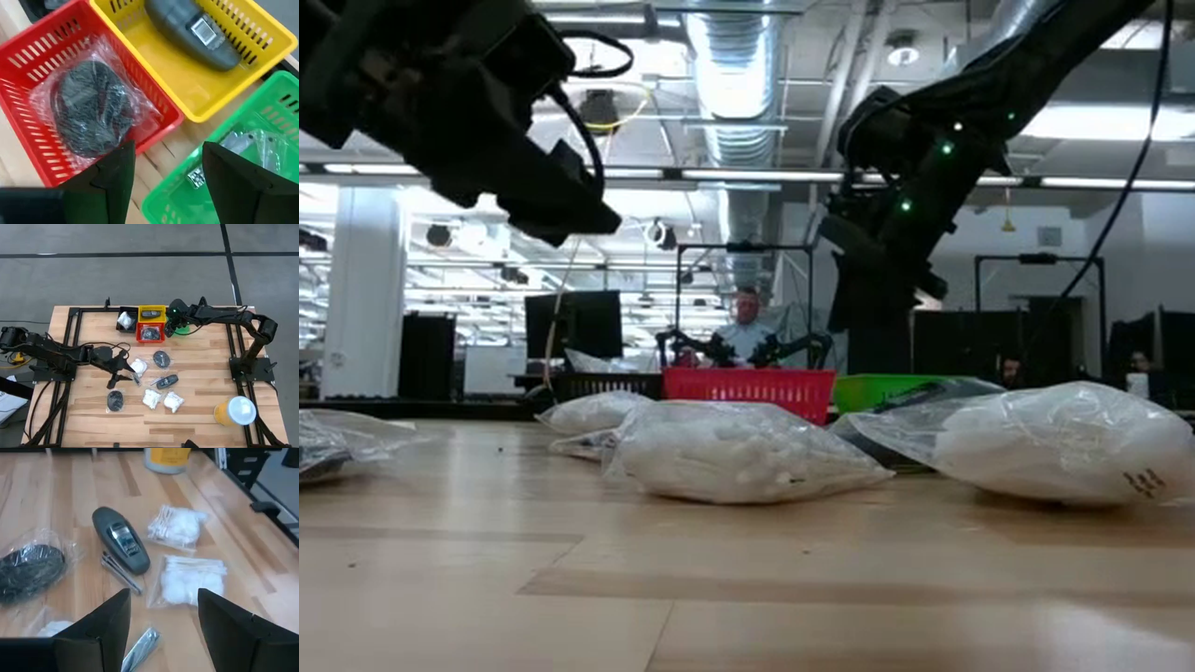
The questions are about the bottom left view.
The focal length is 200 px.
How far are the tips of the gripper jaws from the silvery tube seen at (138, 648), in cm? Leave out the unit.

12.5

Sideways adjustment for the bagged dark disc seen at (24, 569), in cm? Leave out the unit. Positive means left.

16.8

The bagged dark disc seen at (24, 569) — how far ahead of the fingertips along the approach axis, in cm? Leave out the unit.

13.7

